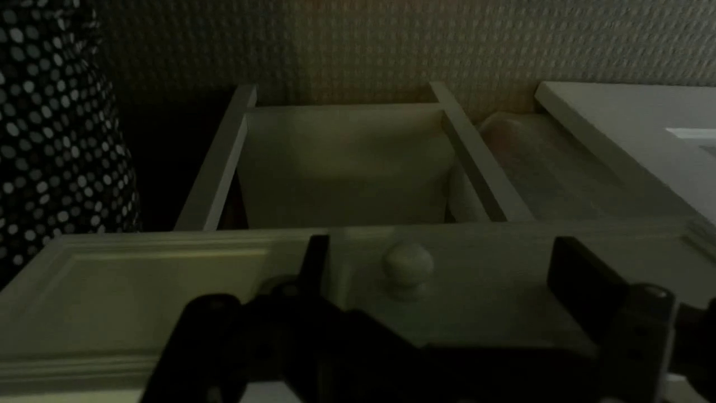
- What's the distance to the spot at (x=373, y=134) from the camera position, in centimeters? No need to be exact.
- Maybe 63 centimeters.
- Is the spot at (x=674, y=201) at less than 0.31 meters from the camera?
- No.
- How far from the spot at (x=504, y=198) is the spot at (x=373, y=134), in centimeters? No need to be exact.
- Just about 26 centimeters.
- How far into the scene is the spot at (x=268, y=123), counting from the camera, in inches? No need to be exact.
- I'd estimate 24 inches.
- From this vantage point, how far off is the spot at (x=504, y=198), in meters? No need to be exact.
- 0.43 meters or so.
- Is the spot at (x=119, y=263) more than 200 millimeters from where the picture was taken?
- No.
